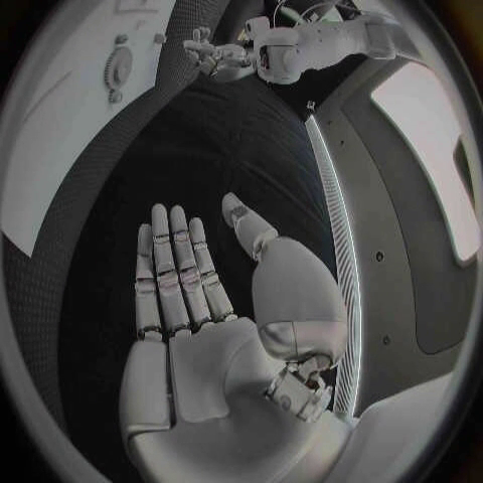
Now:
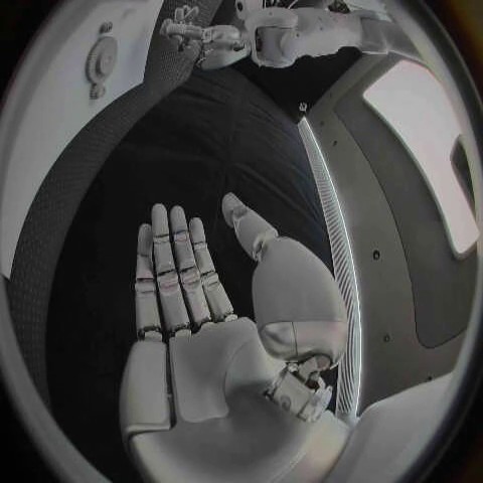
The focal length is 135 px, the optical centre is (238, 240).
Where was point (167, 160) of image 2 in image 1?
[177, 157]
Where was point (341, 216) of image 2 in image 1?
[346, 216]
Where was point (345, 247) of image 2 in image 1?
[349, 246]
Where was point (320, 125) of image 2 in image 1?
[328, 124]
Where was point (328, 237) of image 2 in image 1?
[332, 237]
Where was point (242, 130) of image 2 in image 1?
[249, 128]
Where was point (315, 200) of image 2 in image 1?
[321, 199]
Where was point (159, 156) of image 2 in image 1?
[169, 153]
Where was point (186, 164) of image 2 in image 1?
[195, 162]
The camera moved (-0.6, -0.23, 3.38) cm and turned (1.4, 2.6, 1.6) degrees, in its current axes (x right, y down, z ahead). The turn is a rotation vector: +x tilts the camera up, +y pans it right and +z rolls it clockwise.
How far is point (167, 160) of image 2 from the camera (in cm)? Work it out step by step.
In image 1: (177, 157)
Lens distortion: too large to triangulate
Depth by eye ≈ 56.7 cm
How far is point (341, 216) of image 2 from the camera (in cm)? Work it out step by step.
In image 1: (346, 216)
Lens distortion: too large to triangulate
Depth by eye ≈ 123.8 cm
